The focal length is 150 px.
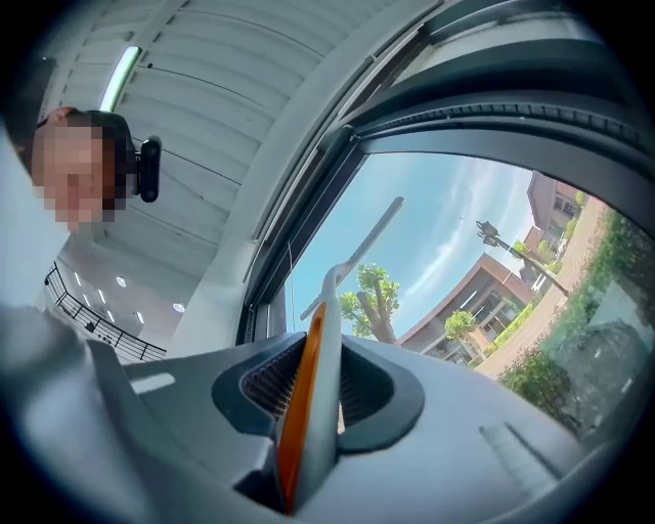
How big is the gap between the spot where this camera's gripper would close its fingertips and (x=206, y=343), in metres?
0.64

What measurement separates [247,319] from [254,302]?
3.44 inches

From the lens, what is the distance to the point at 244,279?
80.3 cm

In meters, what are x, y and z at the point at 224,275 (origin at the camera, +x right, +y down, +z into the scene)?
(-0.570, 0.101, 0.795)

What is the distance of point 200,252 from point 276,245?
5.280ft

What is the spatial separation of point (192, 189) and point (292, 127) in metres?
1.12

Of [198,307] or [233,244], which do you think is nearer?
[198,307]

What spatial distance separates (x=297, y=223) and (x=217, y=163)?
131.1 centimetres

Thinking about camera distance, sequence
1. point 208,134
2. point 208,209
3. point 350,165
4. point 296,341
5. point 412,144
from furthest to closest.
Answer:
1. point 208,209
2. point 208,134
3. point 350,165
4. point 412,144
5. point 296,341

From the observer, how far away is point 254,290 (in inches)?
25.18

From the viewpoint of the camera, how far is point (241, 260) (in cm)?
98.0

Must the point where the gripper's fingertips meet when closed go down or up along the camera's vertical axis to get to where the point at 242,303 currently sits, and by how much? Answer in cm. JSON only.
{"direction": "down", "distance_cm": 17.9}

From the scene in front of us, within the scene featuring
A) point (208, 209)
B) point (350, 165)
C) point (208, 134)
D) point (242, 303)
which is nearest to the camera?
point (350, 165)

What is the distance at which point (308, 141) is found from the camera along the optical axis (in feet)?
3.08

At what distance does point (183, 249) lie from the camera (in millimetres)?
1448

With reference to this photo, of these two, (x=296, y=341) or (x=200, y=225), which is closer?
(x=296, y=341)

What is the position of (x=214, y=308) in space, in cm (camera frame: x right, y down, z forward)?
(-50.6, 23.3, 60.8)

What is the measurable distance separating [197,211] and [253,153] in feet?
2.72

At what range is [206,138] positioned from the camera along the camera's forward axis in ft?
3.18

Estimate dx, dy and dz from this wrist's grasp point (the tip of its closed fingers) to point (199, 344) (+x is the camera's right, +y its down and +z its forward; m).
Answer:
(-0.469, 0.275, 0.341)

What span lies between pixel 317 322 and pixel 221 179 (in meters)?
1.66

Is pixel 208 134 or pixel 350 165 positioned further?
pixel 208 134

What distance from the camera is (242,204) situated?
1.20 metres

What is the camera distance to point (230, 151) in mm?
1098

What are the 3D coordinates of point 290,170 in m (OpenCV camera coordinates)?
(-0.250, -0.641, 1.031)

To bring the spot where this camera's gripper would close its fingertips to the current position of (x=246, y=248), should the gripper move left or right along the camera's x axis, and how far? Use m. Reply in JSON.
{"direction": "left", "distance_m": 0.599}

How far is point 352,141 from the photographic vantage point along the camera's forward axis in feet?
1.29
